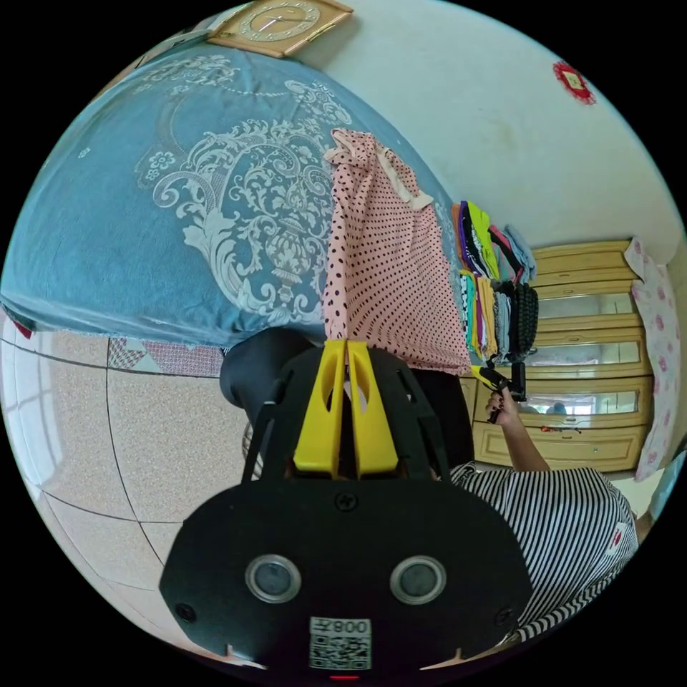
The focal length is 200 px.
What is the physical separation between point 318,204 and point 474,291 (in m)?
0.991

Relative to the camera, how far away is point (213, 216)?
0.223 m

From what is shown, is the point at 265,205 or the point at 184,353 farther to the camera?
the point at 184,353

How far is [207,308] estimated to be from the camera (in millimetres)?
237

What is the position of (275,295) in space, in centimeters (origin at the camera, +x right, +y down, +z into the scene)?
(-10.9, -8.2, 29.0)

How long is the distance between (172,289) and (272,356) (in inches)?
6.80

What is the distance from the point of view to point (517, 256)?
49.20 inches

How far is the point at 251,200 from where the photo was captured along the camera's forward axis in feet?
0.867

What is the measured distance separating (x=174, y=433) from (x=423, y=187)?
166.8 centimetres

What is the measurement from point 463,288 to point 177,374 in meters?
1.490

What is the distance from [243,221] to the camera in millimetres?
257

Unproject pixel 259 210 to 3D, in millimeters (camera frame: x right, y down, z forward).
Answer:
(-149, -238, 275)

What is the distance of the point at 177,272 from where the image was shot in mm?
194

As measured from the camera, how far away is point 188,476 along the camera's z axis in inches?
25.10

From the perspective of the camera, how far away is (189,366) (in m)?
0.708

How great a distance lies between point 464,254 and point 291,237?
1141 mm

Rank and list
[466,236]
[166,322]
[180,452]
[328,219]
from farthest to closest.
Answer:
[466,236] → [180,452] → [328,219] → [166,322]

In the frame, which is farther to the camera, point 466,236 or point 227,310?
point 466,236

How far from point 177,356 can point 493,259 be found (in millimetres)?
1814

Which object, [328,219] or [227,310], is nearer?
[227,310]

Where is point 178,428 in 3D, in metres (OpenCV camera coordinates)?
(-0.724, 0.336, 0.644)

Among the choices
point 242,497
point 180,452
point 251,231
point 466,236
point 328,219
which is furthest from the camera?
point 466,236

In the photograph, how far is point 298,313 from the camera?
0.322m
